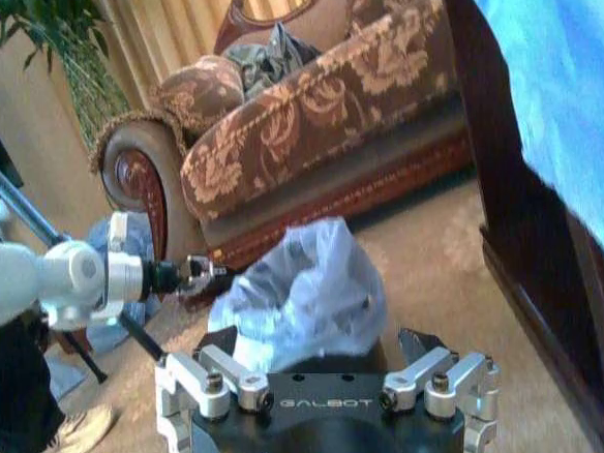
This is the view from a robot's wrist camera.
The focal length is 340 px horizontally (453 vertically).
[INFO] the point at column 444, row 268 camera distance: 34.0 inches
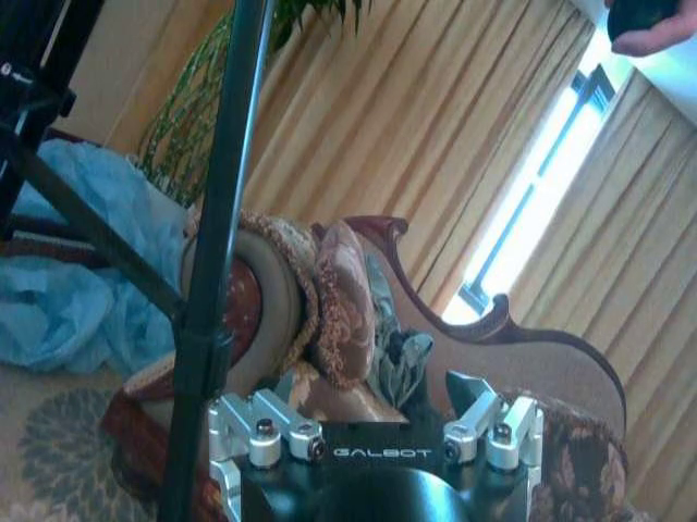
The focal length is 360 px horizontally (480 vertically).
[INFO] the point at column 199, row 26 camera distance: 84.9 inches
